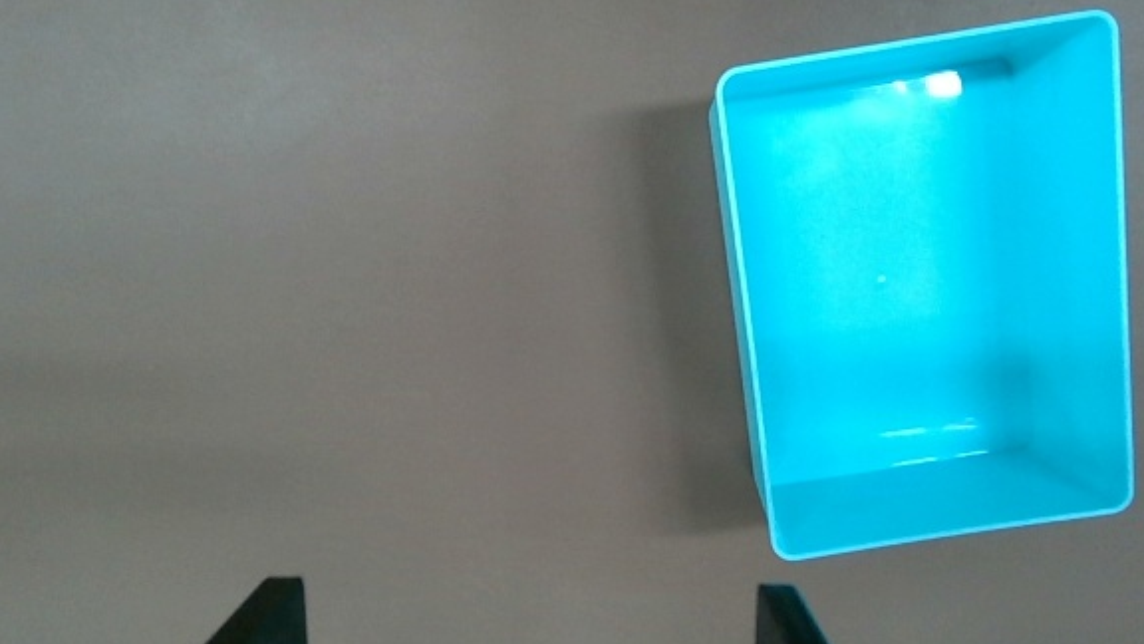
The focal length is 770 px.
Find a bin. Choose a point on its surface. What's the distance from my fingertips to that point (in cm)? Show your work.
Where the fingertips would meet: at (538, 597), depth ≈ 16.4 cm
Bin: at (922, 295), depth ≈ 58.2 cm
Forward = object depth - fingertip depth = 58.2 - 16.4 = 41.8 cm
Right of the fingertips ≈ 26.4 cm
Down from the fingertips ≈ -7.6 cm
Straight-line distance = sqrt(forward^2 + right^2 + down^2) = sqrt(41.8^2 + 26.4^2 + (-7.6)^2) = 50.0 cm
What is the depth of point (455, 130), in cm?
56.5
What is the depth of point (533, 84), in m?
0.56
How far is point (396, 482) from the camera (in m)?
0.61
